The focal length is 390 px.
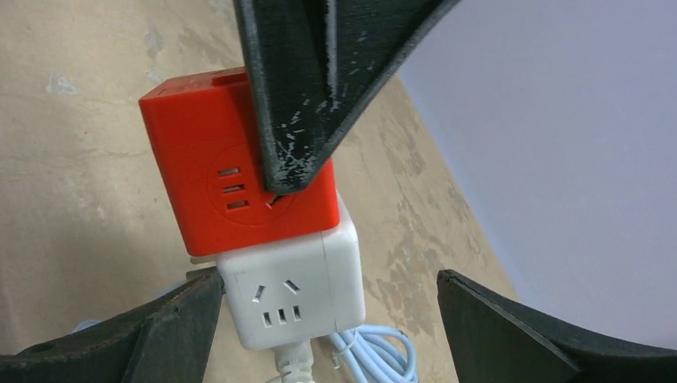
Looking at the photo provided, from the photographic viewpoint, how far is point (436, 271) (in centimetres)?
45.9

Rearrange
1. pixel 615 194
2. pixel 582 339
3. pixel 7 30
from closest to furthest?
pixel 582 339
pixel 7 30
pixel 615 194

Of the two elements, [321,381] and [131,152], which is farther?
[321,381]

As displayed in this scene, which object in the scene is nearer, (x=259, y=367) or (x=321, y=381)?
(x=259, y=367)

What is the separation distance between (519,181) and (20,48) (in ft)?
2.022

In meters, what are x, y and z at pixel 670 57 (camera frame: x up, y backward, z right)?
(0.169, -0.496, 0.420)

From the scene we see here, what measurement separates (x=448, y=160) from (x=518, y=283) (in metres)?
0.232

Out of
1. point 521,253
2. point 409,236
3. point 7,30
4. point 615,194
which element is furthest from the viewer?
point 521,253

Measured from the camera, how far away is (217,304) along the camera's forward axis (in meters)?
0.137

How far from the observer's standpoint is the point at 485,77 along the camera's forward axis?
62.4 cm

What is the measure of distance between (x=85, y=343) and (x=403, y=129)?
0.539 meters

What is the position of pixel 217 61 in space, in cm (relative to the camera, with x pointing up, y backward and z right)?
(11.8, -35.5, -11.0)

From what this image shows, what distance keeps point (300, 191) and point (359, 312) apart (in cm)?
6.1

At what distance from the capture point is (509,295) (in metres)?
0.577

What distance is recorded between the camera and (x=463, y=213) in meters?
0.597

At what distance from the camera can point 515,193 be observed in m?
0.621

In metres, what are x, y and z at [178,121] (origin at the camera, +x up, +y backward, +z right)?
(0.021, -0.119, -0.049)

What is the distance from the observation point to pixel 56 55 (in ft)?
0.815

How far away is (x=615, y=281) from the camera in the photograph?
55.7 centimetres

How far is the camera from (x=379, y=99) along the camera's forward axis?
22.35 inches

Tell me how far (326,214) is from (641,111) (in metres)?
0.566

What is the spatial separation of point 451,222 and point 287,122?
473mm

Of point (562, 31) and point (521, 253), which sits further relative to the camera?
point (521, 253)
